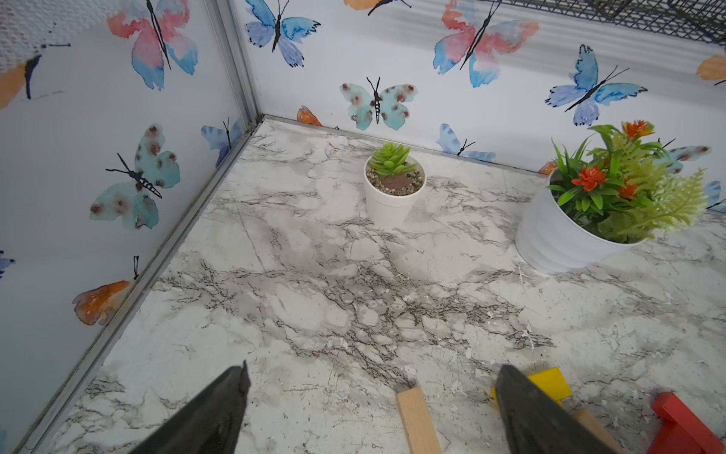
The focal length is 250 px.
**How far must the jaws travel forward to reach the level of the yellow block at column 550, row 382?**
Approximately 0.135 meters

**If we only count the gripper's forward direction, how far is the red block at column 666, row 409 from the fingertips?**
Approximately 0.119 meters

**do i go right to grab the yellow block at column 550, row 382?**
Yes

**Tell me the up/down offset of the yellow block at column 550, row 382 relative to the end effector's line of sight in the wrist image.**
Down: 0.203 meters

